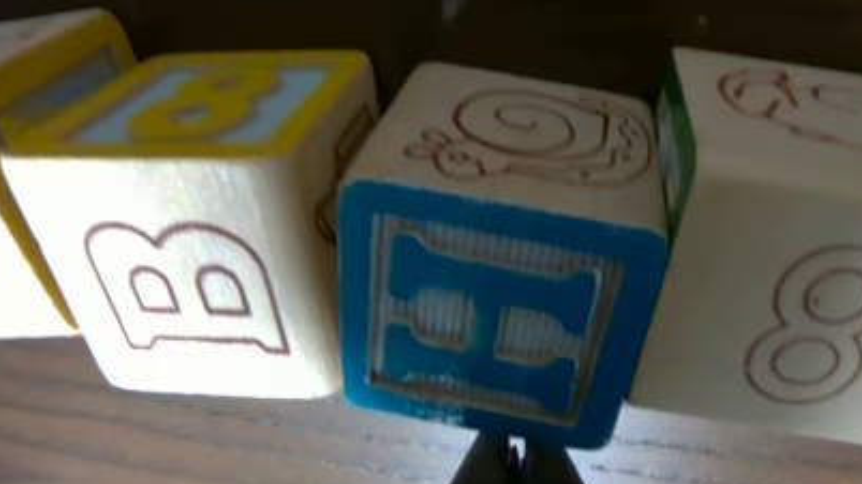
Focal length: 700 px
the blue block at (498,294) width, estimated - 2.9 centimeters
